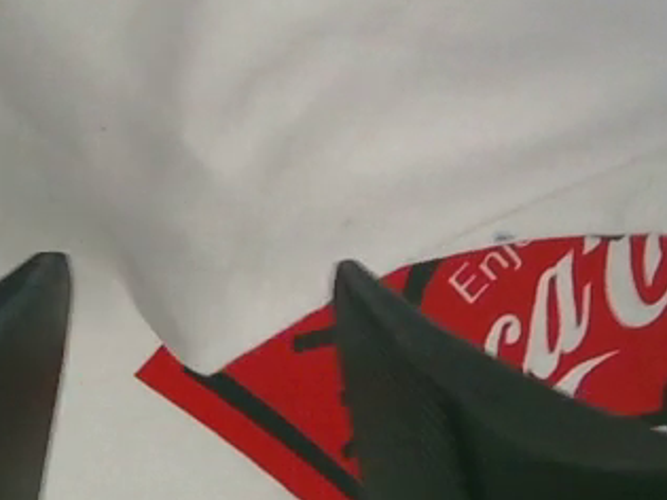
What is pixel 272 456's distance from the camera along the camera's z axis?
267 mm

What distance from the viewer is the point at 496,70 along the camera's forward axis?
245 mm

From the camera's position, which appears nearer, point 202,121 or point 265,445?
point 202,121

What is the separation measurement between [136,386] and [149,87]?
0.087 metres

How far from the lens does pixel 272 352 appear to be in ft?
0.824

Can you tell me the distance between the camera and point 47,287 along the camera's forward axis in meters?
0.129

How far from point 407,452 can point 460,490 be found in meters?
0.019

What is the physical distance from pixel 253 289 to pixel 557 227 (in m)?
0.103

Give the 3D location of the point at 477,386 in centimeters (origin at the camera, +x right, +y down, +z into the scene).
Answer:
(1.5, 1.4, 9.4)

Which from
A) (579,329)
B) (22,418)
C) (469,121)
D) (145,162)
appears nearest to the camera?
(22,418)

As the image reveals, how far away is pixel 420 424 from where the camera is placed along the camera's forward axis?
95 millimetres

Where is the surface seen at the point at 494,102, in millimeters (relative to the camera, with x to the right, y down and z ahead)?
(46, -43, 249)

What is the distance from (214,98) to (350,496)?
0.147 m

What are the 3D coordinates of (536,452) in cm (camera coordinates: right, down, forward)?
(1.6, 1.6, 7.1)

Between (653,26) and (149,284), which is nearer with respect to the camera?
(149,284)

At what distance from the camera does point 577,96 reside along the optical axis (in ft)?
0.856

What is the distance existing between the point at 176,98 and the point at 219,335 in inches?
2.84

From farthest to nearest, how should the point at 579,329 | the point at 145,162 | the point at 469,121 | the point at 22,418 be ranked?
1. the point at 579,329
2. the point at 469,121
3. the point at 145,162
4. the point at 22,418

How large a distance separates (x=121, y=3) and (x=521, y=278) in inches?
6.17

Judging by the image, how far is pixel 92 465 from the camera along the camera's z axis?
240 mm

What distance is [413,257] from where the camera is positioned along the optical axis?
0.259 metres

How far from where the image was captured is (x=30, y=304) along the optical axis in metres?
0.117
